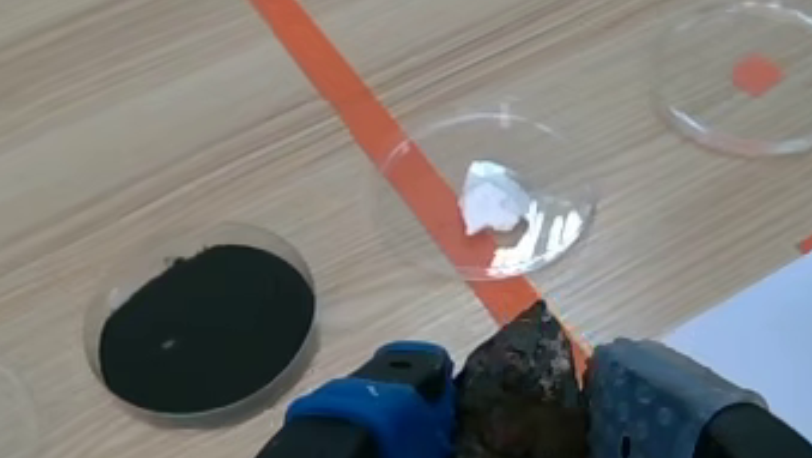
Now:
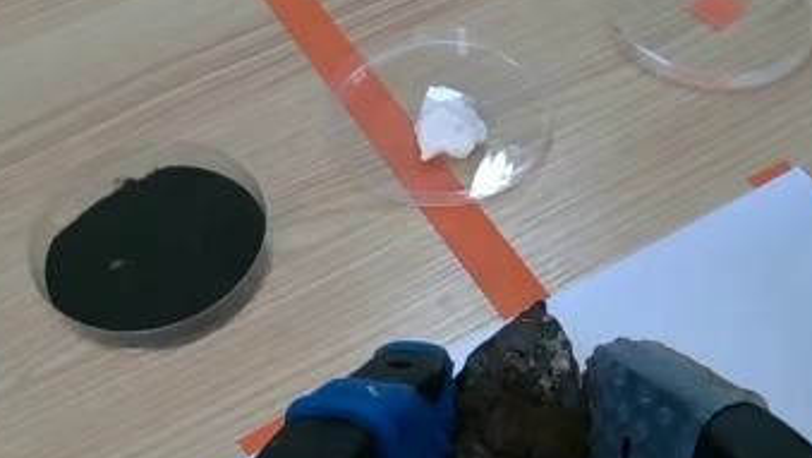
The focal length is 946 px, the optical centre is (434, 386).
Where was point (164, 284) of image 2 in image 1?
[215, 363]
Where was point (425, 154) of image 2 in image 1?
[470, 229]
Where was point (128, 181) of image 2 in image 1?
[178, 260]
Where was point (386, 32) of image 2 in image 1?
[428, 106]
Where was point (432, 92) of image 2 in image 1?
[475, 166]
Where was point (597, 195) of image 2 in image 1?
[643, 266]
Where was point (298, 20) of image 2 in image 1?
[341, 96]
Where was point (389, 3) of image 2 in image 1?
[430, 77]
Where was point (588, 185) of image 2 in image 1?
[633, 256]
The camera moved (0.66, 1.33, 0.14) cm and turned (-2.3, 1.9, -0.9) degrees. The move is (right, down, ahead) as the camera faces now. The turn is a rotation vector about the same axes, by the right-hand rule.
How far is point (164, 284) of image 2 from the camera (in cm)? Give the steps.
Match in image 1: (215, 363)
Lens distortion: small
With the camera's turn undone = (215, 363) rotated by (2.3, -1.9, 0.9) degrees = (182, 321)
Parallax in y = 321 - 284 = 37 px
Pixels from centre = 321 - 386 = -65 px
Depth = (focal length * move down - pixels from centre * move ahead) / parallax = (946 * 1.33 - (-65) * 0.14) / 37 = (1258.18 - (-9.1)) / 37 = 1267.28 / 37 = 34.3 cm
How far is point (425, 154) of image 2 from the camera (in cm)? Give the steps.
Match in image 1: (470, 229)
Lens distortion: small
With the camera's turn undone = (470, 229) rotated by (2.3, -1.9, 0.9) degrees = (442, 190)
Parallax in y = 190 - 154 = 36 px
Pixels from centre = 190 - 386 = -196 px
Depth = (focal length * move down - pixels from centre * move ahead) / parallax = (946 * 1.33 - (-196) * 0.14) / 36 = (1258.18 - (-27.44)) / 36 = 1285.62 / 36 = 35.7 cm
